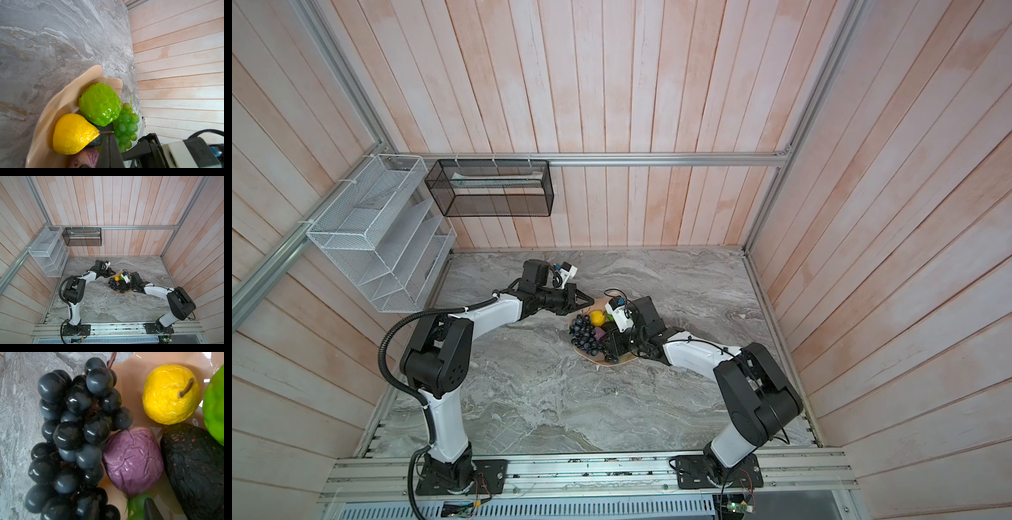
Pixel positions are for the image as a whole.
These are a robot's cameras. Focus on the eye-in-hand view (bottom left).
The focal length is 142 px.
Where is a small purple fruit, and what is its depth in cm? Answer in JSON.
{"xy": [133, 460], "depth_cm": 10.6}
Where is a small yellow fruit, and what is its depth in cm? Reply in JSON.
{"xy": [170, 394], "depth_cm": 10.8}
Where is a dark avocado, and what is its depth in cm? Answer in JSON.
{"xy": [212, 477], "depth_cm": 9.2}
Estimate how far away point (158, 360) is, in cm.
14.9
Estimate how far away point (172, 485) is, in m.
0.107
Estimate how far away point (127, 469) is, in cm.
10.5
